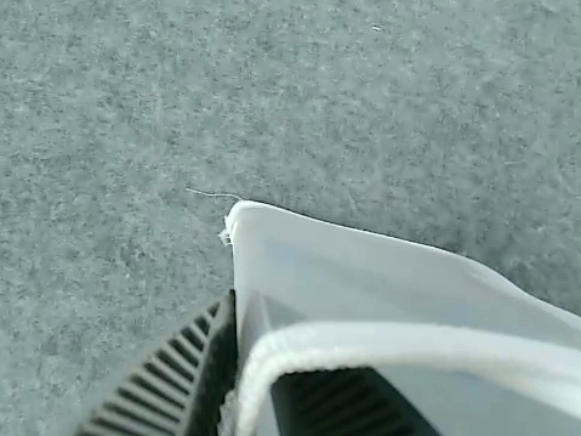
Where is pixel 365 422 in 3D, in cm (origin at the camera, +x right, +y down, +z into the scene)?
(1.3, 3.5, 9.1)

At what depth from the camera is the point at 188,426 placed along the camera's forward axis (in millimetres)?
91

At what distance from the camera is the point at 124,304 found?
11.59 inches

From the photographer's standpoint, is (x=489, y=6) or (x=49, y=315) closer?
(x=49, y=315)

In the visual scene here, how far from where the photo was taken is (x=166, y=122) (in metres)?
0.33

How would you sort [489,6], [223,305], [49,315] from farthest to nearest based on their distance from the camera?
[489,6] → [49,315] → [223,305]

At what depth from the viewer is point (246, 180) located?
0.33 m

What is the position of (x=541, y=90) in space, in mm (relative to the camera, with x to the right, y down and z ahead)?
(164, -83, 362)

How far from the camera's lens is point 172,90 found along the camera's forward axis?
0.34m

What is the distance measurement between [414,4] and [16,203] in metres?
0.27

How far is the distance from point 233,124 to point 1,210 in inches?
5.39

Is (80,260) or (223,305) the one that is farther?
(80,260)

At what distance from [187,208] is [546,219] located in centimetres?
21.9

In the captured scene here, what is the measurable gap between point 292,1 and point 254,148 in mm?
103

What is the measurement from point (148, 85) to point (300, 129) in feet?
0.31

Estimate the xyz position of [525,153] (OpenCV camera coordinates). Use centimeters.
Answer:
(14.9, -4.0, 34.9)

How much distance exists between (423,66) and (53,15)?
0.752ft

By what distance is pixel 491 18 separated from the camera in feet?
1.22

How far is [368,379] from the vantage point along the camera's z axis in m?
0.10

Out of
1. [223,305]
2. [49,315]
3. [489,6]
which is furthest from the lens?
[489,6]

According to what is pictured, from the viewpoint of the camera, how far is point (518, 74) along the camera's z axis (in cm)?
36.3

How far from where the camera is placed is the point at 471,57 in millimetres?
363
